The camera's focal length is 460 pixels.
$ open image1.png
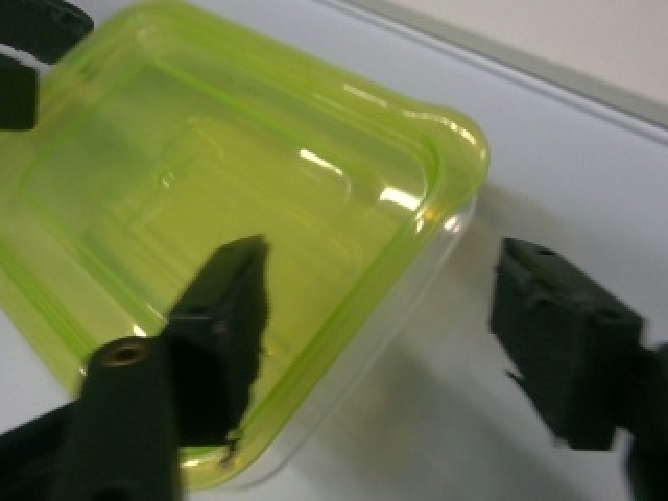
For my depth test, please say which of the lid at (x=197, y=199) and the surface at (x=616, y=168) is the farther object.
The lid at (x=197, y=199).
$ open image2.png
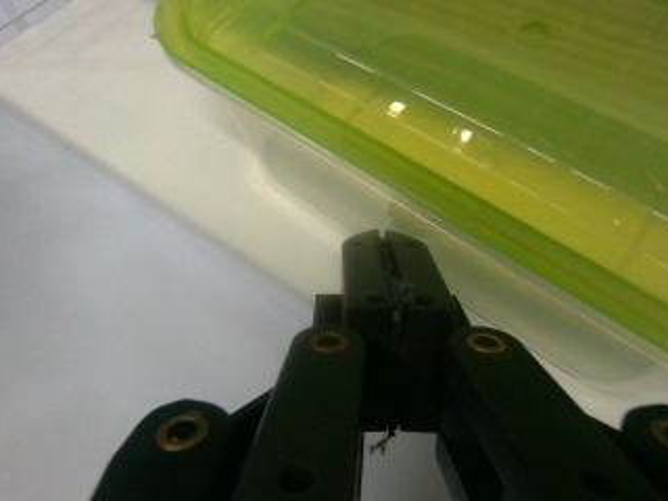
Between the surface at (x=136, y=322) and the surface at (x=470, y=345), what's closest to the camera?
The surface at (x=470, y=345).
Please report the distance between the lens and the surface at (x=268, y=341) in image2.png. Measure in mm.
131 millimetres.
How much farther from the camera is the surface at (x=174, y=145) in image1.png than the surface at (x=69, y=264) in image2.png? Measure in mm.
53 millimetres.
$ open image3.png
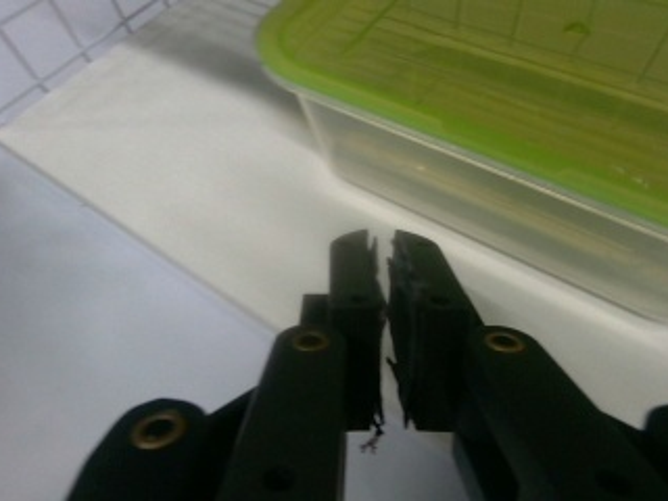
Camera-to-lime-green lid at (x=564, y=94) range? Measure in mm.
174 millimetres.
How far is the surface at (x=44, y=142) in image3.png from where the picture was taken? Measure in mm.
183 millimetres.
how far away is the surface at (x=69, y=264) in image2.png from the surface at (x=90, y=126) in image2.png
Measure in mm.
48 millimetres.
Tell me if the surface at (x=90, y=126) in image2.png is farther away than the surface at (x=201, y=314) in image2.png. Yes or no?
Yes.
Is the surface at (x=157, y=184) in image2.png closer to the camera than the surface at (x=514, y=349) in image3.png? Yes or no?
No.
